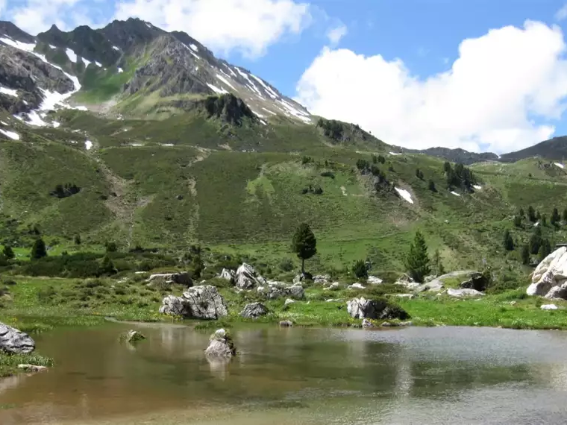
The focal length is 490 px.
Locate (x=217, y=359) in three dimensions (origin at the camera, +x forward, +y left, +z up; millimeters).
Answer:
(23355, 3128, -6987)

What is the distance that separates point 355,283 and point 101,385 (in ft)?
186

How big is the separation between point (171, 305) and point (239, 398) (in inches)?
1024

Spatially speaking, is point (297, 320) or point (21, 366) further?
point (297, 320)

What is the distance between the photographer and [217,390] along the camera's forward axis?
1768cm

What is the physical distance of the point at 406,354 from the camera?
25.3 meters

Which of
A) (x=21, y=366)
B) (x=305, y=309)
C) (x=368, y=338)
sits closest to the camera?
(x=21, y=366)

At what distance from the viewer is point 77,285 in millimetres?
50794

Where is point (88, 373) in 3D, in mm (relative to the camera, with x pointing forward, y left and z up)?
(19898, 7875, -6496)

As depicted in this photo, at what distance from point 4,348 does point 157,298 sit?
2645 centimetres

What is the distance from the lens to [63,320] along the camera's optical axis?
113 ft

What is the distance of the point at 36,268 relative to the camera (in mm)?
63817

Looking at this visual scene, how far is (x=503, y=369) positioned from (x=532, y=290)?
31.7 metres

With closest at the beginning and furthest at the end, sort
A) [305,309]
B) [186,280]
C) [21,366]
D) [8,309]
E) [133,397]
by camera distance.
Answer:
[133,397]
[21,366]
[8,309]
[305,309]
[186,280]

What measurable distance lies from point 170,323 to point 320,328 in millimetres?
11574

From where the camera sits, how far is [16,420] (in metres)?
13.8

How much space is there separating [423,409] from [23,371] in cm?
1534

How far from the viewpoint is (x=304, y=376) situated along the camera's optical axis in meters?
20.4

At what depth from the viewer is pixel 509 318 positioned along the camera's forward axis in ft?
126

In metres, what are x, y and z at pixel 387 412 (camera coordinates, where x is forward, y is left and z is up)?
(15.13, -3.19, -6.15)

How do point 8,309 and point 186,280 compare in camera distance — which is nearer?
point 8,309

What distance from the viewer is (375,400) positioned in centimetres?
1658
